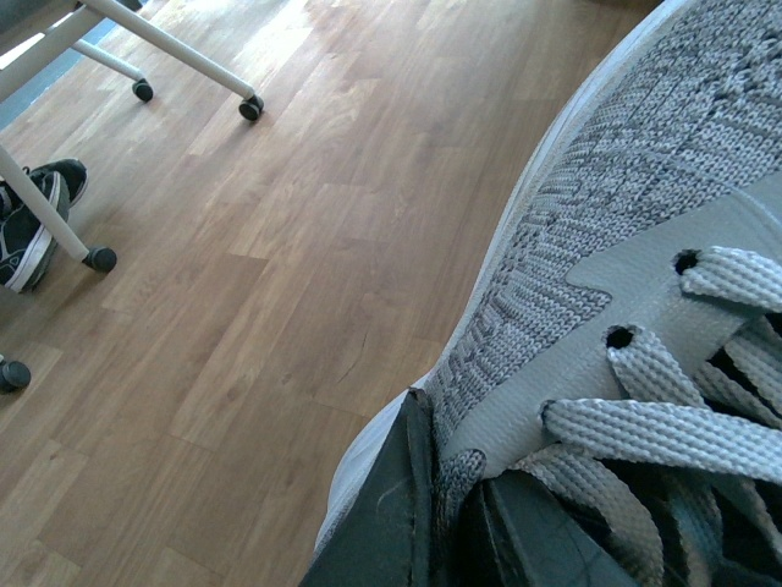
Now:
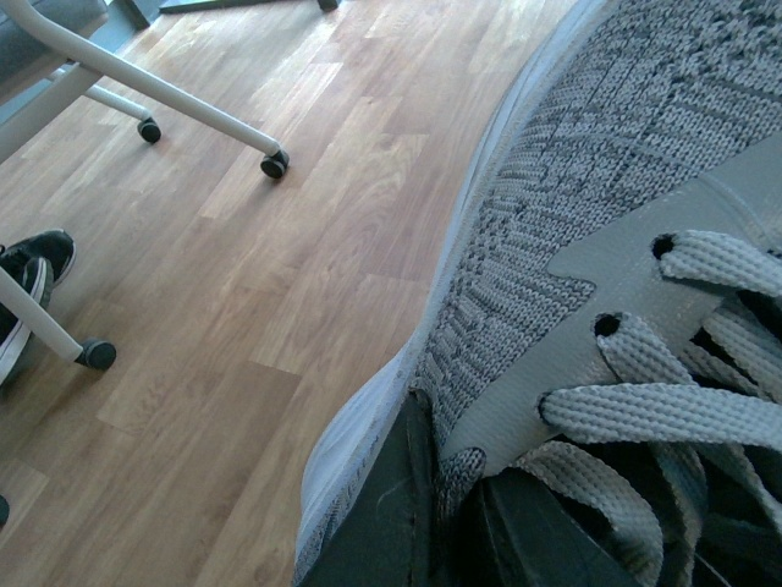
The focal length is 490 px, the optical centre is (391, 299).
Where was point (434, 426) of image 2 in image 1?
on the gripper
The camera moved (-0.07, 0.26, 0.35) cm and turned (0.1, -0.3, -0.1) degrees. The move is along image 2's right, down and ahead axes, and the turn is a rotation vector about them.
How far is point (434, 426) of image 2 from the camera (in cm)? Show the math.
Match in image 1: it moves with the camera, so can't triangulate
Depth ≈ 8.2 cm
